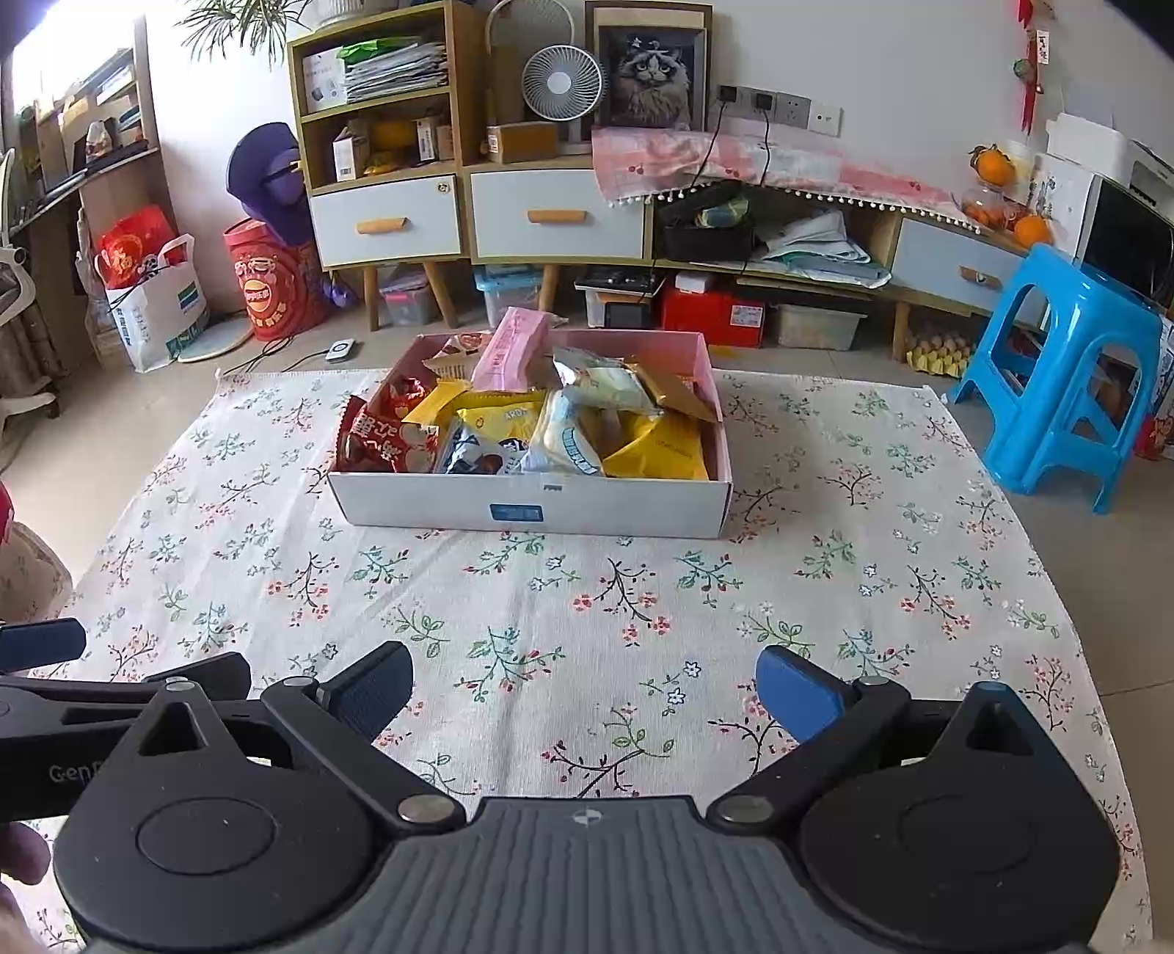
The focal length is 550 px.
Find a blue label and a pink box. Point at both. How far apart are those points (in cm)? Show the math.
Blue label: pixel (503, 511), depth ≈ 32.5 cm
Pink box: pixel (446, 501), depth ≈ 32.5 cm
Gap across the image ≈ 3.6 cm
Depth gap = 32.5 - 32.5 = 0.0 cm
Distance = √(gap across the image² + depth gap²) = √(3.6² + 0.0²) = 3.6 cm
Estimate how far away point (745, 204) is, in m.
0.921
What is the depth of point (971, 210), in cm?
93.4
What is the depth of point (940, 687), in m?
0.250
